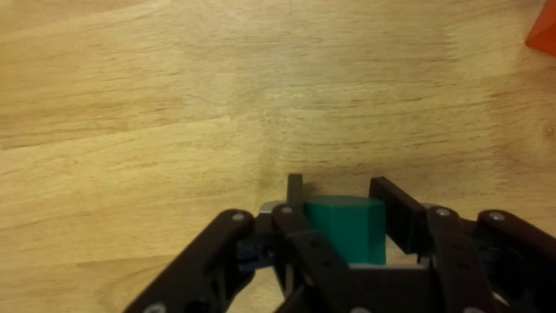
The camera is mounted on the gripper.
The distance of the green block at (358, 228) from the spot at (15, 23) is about 249mm.
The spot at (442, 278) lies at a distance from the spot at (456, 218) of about 51mm.
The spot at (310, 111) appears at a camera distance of 177mm.
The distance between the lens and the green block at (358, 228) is 132mm.
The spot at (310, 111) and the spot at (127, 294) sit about 154mm from each other.
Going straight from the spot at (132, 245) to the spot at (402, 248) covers 153mm.
